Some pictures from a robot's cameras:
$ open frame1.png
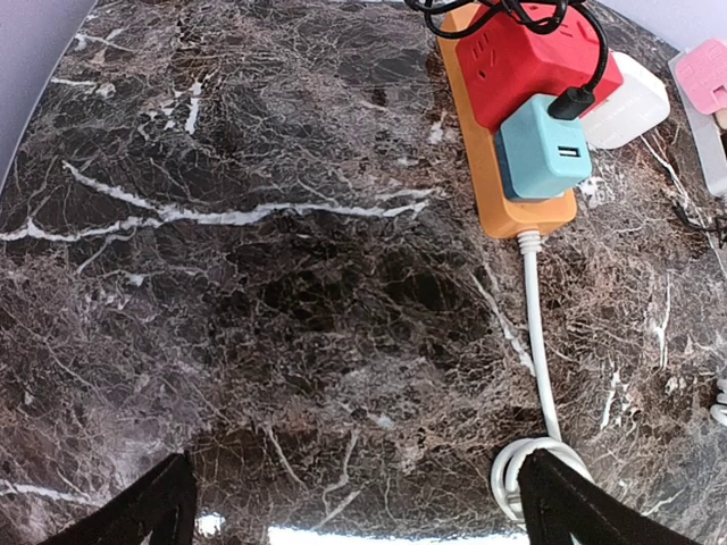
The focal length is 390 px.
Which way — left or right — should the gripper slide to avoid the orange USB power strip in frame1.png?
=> left
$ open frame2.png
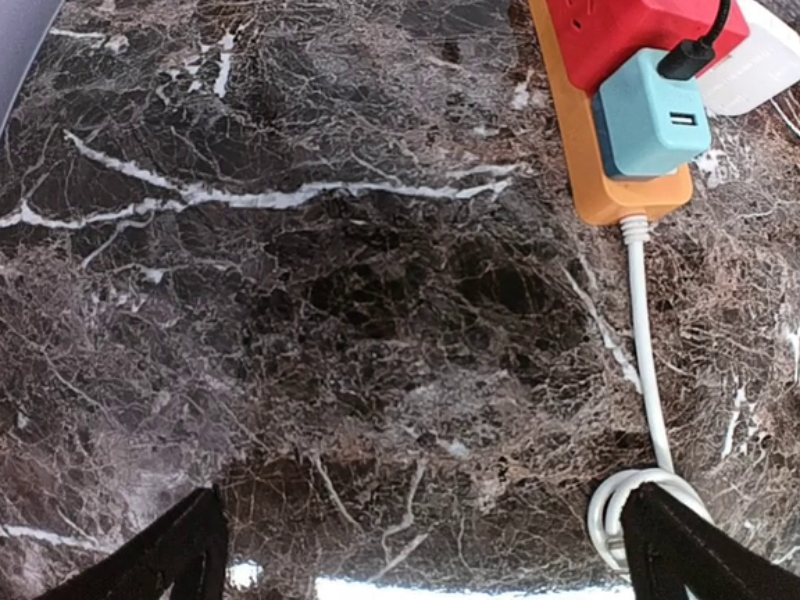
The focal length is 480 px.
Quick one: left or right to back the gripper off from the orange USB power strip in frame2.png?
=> left
